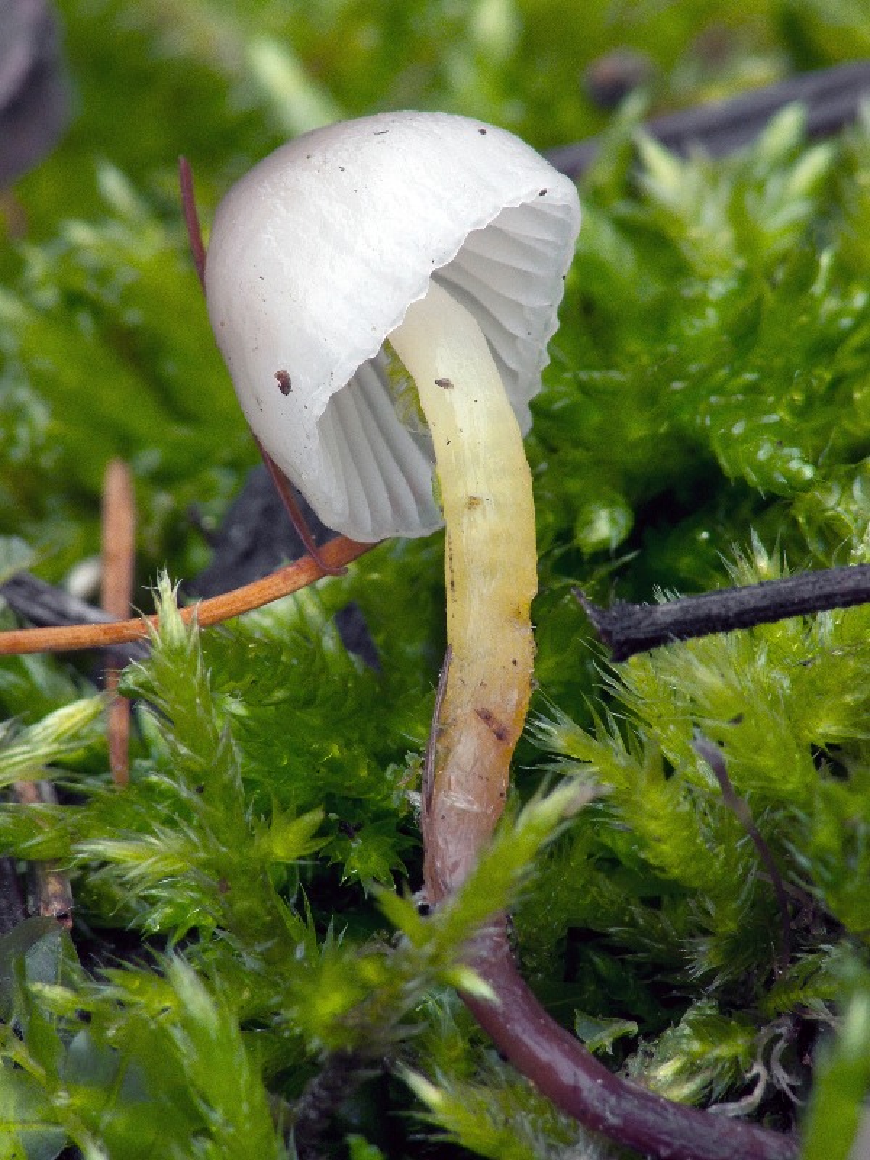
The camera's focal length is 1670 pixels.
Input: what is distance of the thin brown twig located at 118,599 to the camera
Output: 8.9 cm
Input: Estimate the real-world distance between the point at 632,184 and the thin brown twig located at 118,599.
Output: 4.2 cm
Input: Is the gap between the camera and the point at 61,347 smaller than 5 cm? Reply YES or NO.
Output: NO
